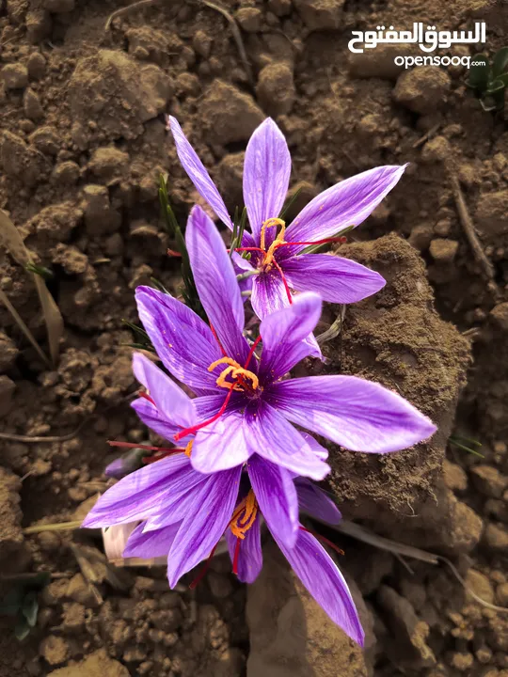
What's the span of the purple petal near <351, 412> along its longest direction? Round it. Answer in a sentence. That's around 0.03 m.
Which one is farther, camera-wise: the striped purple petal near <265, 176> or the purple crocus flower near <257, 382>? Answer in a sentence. The striped purple petal lies farther out.
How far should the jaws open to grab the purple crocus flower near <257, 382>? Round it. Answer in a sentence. I'd estimate 0.06 m.
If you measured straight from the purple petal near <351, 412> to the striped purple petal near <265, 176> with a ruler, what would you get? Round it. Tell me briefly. Roughly 0.07 m.
